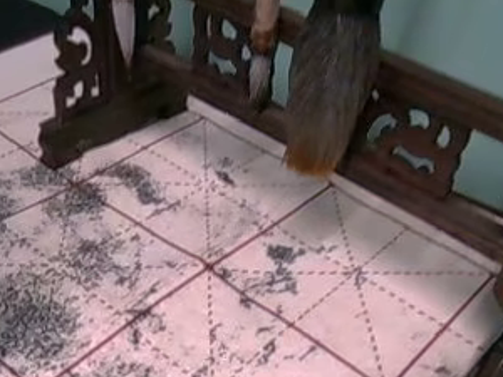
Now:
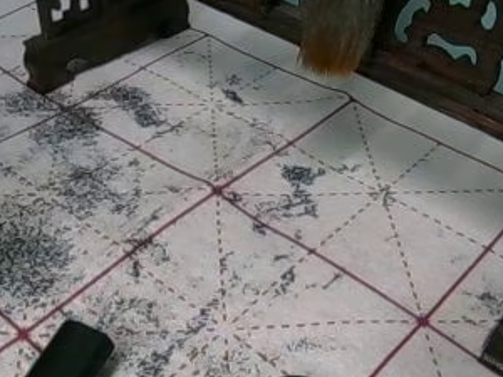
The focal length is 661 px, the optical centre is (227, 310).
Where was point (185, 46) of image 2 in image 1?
[183, 128]
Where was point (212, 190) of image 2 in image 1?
[204, 266]
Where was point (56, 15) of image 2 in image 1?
[69, 102]
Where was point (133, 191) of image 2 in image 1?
[134, 265]
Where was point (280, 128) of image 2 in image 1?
[267, 209]
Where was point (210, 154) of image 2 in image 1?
[203, 232]
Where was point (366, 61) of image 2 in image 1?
[342, 163]
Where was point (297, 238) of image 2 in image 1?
[278, 312]
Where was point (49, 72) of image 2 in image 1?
[60, 151]
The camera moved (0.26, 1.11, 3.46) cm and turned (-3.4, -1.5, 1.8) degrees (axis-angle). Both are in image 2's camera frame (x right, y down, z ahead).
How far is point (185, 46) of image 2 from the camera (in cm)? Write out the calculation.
Match in image 1: (183, 128)
Lens distortion: small
Without the rotation = (183, 128) rotated by (3.4, 1.5, -1.8) degrees = (193, 87)
Disparity in y = 87 - 46 = 41 px
Pixels from centre = 87 - 310 = -223 px
Depth = (focal length * move down - pixels from centre * move ahead) / disparity = (661 * 1.11 - (-223) * 3.46) / 41 = (733.71 - (-771.58)) / 41 = 1505.29 / 41 = 36.7 cm
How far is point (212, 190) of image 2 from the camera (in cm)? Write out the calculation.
Match in image 1: (204, 266)
Lens distortion: small
Without the rotation = (204, 266) rotated by (3.4, 1.5, -1.8) degrees = (219, 227)
Disparity in y = 227 - 190 = 37 px
Pixels from centre = 227 - 310 = -83 px
Depth = (focal length * move down - pixels from centre * move ahead) / disparity = (661 * 1.11 - (-83) * 3.46) / 37 = (733.71 - (-287.18)) / 37 = 1020.89 / 37 = 27.6 cm
